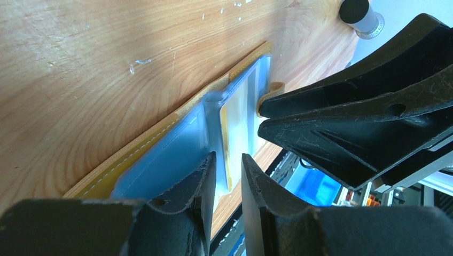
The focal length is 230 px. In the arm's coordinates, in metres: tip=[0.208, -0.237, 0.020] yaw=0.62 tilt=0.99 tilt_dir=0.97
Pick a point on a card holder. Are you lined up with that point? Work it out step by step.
Card holder: pixel (220, 120)
Going straight down, the gripper lands at: (222, 154)
Offset right in the picture ~ -0.002 m
Offset up in the picture ~ 0.028 m
Picture right, in the arm's axes = (cos(yaw), sin(yaw)) = (cos(0.62), sin(0.62)) = (0.814, 0.581)
Picture up, in the arm's axes = (-sin(yaw), cos(yaw)) = (-0.581, 0.814)
Move = offset right * picture right + offset up * picture up = -0.002 * (0.814, 0.581) + 0.028 * (-0.581, 0.814) = (-0.018, 0.022) m
New position = tip + move = (0.208, -0.237) + (-0.018, 0.022) = (0.190, -0.215) m
Length of the move = sqrt((-0.018)**2 + 0.022**2) = 0.028 m
Lined up (within 0.02 m)? 0.028 >= 0.02, so no
